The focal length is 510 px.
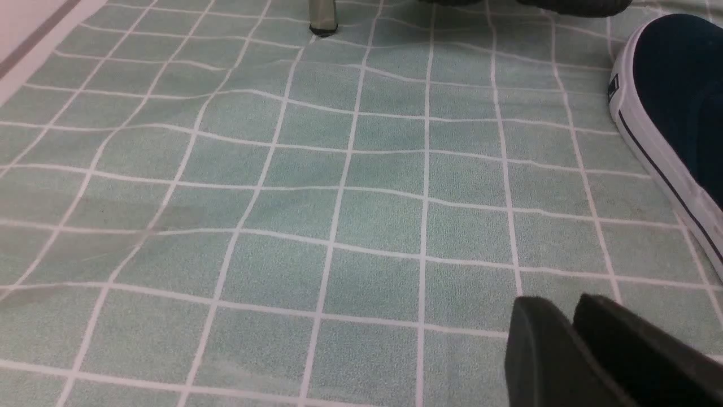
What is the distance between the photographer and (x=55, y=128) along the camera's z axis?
1.058 ft

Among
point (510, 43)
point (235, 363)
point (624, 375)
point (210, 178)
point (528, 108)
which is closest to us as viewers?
point (624, 375)

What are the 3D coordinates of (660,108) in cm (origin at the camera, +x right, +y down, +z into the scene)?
(17.5, -6.0, 30.3)

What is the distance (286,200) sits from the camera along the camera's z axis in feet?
0.926

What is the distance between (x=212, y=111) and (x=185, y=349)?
0.552 ft

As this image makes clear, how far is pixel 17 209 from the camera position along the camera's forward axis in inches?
10.82

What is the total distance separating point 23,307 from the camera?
9.05 inches

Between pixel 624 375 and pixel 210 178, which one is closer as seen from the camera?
pixel 624 375

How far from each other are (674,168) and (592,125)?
6.4 cm

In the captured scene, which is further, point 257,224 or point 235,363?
point 257,224

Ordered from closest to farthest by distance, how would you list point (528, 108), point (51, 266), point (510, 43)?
1. point (51, 266)
2. point (528, 108)
3. point (510, 43)

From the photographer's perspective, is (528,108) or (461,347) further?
(528,108)

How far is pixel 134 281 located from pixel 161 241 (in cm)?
2.6

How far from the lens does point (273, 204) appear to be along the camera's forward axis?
28.0cm

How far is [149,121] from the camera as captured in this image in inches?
12.85

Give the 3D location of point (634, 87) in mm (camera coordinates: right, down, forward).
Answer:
(168, -76, 319)

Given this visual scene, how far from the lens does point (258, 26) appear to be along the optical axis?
1.359 ft

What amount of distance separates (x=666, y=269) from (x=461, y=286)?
108 millimetres

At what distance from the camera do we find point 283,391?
0.694ft

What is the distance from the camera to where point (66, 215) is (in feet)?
0.897

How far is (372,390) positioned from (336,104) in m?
0.199

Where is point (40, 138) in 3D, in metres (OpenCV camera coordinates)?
(-0.199, -0.044, 0.316)

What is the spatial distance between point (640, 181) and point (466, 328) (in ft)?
0.504
